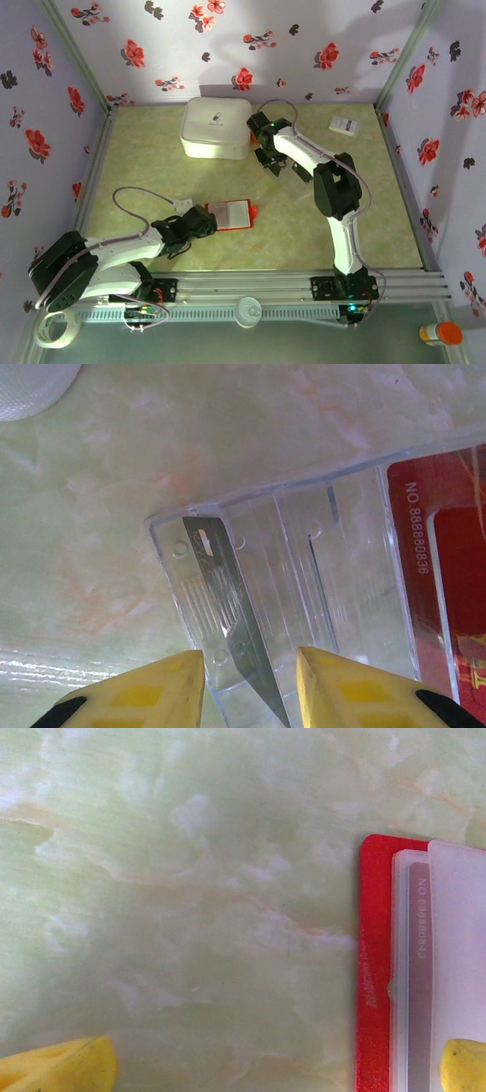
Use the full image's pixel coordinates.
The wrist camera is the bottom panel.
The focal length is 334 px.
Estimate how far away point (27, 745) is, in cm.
10.1
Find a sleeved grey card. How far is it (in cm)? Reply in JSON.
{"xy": [418, 1008], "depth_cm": 11.4}
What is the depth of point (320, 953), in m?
0.112
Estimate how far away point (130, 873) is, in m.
0.103
